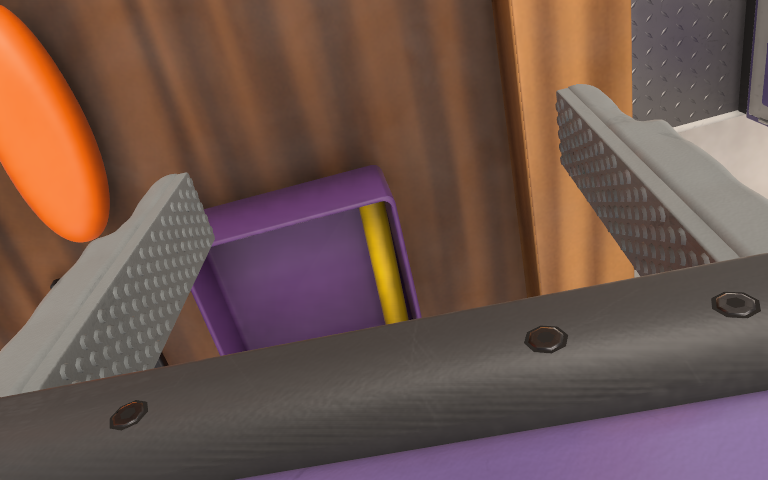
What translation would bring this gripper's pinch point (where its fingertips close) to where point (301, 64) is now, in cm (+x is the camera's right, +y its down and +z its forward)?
(-4.3, -7.4, 14.8)

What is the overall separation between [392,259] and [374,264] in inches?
0.46

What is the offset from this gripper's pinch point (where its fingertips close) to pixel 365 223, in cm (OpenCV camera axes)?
(-0.9, 1.2, 18.1)

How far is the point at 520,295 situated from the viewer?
42.9 centimetres

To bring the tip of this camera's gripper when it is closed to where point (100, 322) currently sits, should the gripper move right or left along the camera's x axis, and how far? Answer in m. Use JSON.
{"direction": "left", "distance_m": 0.055}

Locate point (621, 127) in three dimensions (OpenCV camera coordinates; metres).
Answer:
(0.054, -0.026, 0.138)

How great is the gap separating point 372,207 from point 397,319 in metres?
0.084

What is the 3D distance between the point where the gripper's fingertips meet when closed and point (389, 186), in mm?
190

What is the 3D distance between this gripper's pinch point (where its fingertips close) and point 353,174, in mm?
173

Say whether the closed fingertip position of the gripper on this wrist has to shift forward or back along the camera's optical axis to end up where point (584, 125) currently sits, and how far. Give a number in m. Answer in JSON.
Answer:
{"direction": "back", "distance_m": 0.034}

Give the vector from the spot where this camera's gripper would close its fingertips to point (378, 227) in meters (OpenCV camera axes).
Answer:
(-0.001, 0.014, 0.180)

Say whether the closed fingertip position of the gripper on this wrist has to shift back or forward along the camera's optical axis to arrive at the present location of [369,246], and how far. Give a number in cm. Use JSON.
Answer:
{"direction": "forward", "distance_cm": 18.9}

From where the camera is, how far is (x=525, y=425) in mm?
60

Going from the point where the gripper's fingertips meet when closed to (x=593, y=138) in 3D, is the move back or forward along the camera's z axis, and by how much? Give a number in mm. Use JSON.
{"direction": "back", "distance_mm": 40}

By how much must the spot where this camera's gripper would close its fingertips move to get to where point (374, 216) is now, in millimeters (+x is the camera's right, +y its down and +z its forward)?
(-3, 8, 176)

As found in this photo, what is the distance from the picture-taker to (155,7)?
30.8 centimetres

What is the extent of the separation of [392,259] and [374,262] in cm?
1.1

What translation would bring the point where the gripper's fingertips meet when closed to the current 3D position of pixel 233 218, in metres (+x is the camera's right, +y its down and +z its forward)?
(-0.081, 0.010, 0.154)

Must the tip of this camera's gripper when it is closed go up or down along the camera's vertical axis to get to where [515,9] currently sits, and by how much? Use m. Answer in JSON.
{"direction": "up", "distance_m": 0.095}

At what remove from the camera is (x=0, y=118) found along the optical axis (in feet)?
0.925
